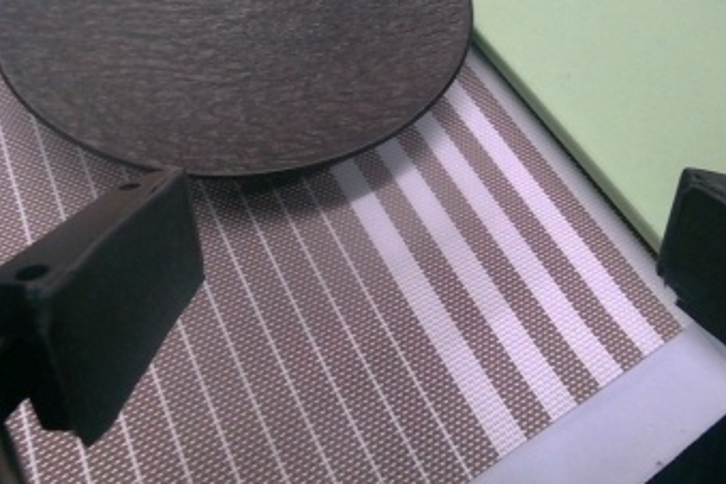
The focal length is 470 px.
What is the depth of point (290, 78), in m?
0.205
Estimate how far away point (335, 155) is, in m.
0.172
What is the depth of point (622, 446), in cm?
15.9
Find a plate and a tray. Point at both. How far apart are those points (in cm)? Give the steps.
Plate: at (232, 61), depth ≈ 20.8 cm
Tray: at (675, 67), depth ≈ 24.8 cm
Offset in the image plane ≈ 22.4 cm
Depth offset = 24.8 - 20.8 = 4.0 cm
Distance = √(offset in the image plane² + depth offset²) = √(22.4² + 4.0²) = 22.8 cm
